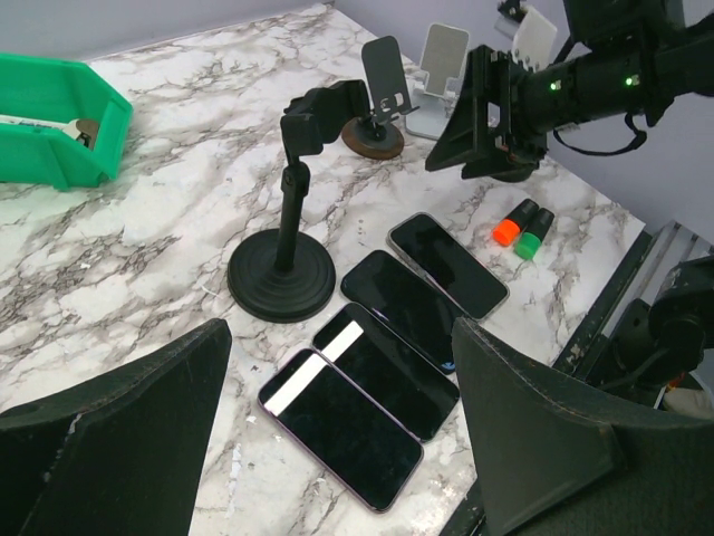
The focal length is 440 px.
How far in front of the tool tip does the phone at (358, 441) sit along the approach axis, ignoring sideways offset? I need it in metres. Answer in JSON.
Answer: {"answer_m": 0.050}
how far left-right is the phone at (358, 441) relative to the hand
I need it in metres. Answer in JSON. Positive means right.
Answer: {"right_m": 0.005}
